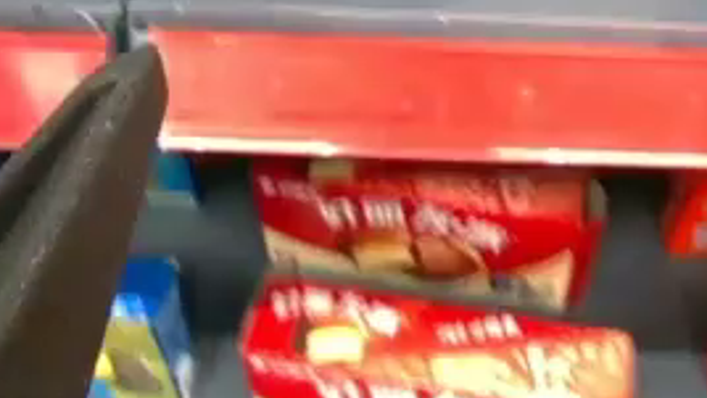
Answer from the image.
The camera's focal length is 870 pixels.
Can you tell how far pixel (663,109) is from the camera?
roughly 26.3 centimeters
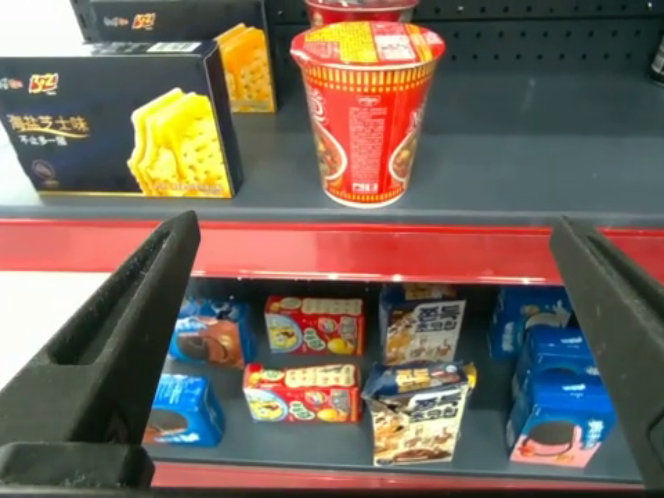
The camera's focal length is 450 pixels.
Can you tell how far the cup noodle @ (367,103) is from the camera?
roughly 24.7 centimeters
